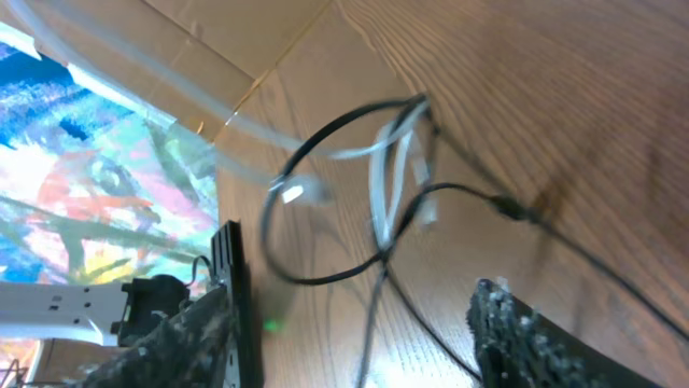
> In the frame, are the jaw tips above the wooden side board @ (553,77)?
No.
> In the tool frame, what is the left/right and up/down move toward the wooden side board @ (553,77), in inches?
Right: 8.3 in, up: 1.3 in.
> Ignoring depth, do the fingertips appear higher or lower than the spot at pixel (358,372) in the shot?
Higher.
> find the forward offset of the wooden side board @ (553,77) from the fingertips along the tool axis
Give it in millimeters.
Approx. 292 mm.
